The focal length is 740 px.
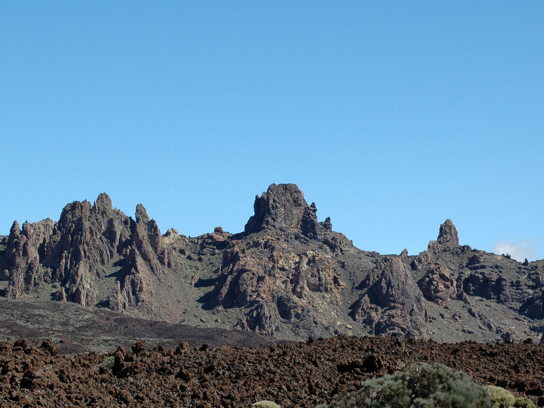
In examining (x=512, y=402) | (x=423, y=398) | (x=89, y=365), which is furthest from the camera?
(x=89, y=365)

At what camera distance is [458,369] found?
2727cm

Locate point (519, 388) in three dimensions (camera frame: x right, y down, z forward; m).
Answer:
(8.94, 6.67, 27.03)

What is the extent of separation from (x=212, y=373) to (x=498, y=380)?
35.6ft

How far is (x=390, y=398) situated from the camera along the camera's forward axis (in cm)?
2073

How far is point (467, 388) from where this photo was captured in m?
20.6

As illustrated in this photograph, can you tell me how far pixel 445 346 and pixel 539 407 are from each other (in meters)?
8.36

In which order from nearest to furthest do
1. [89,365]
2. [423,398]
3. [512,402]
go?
[423,398]
[512,402]
[89,365]

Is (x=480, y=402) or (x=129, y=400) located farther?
(x=129, y=400)

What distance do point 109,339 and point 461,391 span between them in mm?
63809

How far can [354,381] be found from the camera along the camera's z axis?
2765cm

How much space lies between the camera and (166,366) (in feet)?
96.8

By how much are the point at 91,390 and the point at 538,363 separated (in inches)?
710

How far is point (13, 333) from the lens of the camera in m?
75.2

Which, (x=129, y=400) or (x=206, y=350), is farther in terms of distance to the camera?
(x=206, y=350)

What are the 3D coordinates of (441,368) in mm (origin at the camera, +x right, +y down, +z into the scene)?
(4784, 4644, 21020)

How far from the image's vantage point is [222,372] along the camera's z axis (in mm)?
28915

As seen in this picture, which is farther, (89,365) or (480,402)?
(89,365)

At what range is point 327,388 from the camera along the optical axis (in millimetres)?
27396

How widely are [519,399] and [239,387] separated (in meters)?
9.83

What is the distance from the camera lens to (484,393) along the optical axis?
20888 millimetres

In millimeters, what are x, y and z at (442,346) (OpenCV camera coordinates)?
(7562, 6332, 32935)

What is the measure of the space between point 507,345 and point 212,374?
13853 millimetres
